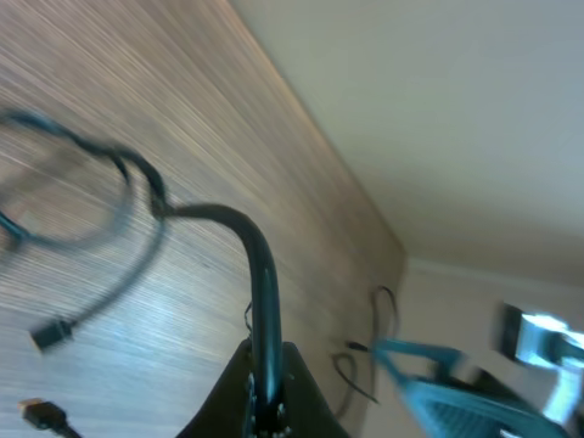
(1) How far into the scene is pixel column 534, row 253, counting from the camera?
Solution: 83.2 centimeters
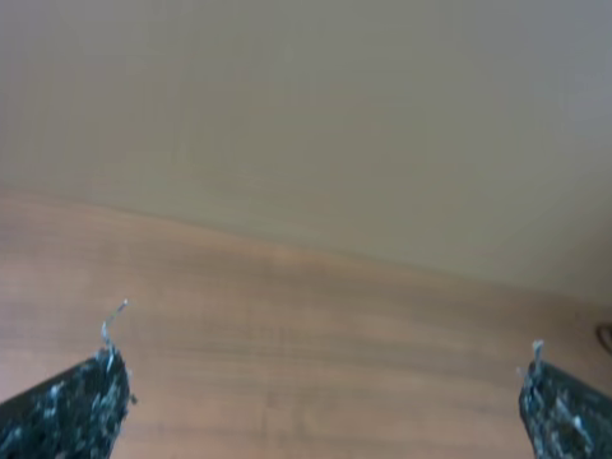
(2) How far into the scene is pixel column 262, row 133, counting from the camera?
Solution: 57.7 centimeters
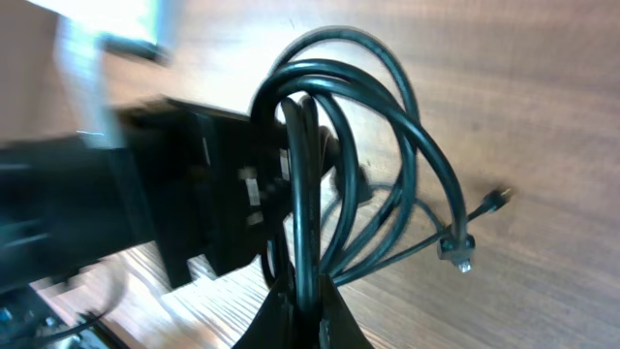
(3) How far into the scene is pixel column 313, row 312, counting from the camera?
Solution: 7.4 centimeters
